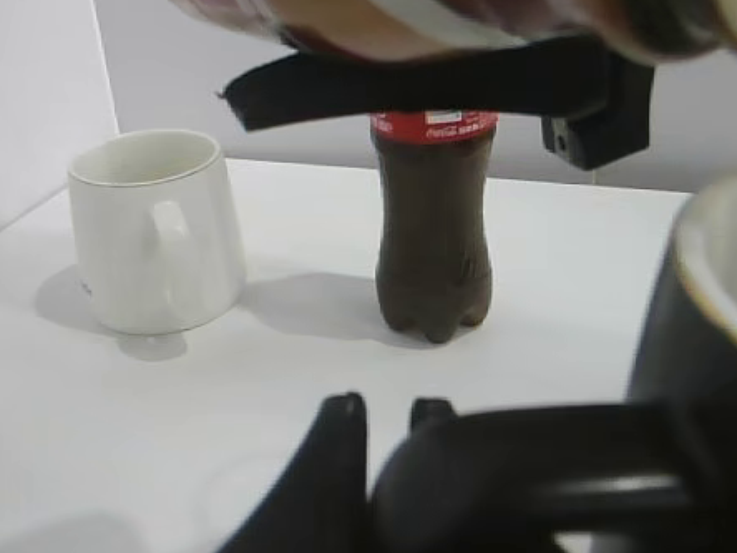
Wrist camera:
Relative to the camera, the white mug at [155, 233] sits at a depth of 41.9 cm.
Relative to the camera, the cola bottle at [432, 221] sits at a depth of 40.4 cm.
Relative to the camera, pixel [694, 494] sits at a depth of 7.1 cm.
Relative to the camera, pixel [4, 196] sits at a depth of 57.7 cm.
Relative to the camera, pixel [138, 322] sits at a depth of 44.5 cm.
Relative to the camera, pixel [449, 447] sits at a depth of 7.6 cm.
